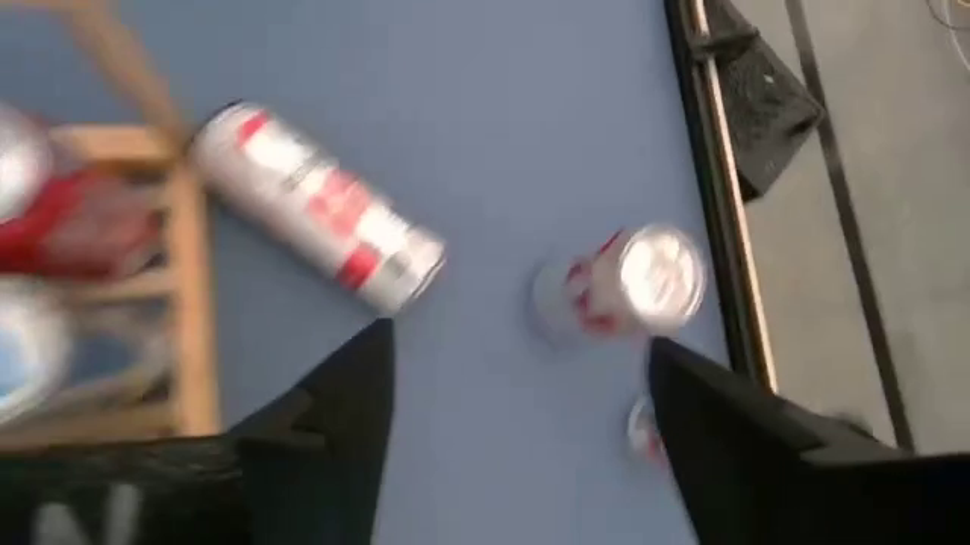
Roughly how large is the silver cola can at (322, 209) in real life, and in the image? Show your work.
Actual size ≈ 15.3 cm
Edges: (205, 125), (426, 284)
Size in the image = sqrt((426 - 205)^2 + (284 - 125)^2) = 272 px
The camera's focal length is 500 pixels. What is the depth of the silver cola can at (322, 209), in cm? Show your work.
Distance = focal length * actual size / size in the image = 500 * 15.3 / 272 = 28.1 cm
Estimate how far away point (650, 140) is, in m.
0.435
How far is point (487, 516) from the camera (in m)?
0.340
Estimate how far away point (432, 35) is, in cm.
39.3
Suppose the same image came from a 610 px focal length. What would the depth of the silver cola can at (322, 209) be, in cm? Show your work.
Distance = focal length * actual size / size in the image = 610 * 15.3 / 272 = 34.3 cm
